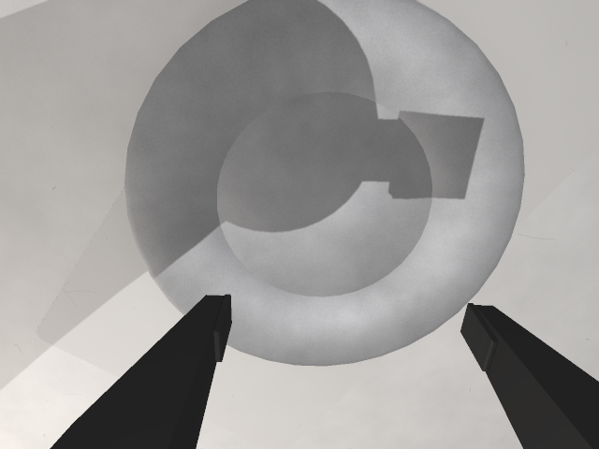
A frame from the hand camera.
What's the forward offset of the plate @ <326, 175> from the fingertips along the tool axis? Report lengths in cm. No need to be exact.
roughly 10 centimeters
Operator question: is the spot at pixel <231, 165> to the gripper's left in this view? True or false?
true
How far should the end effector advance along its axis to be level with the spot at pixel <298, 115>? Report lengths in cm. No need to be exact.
roughly 10 centimeters
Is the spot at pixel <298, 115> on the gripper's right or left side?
left
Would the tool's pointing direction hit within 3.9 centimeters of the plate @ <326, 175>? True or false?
true
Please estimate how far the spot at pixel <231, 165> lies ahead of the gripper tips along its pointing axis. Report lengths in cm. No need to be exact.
roughly 10 centimeters
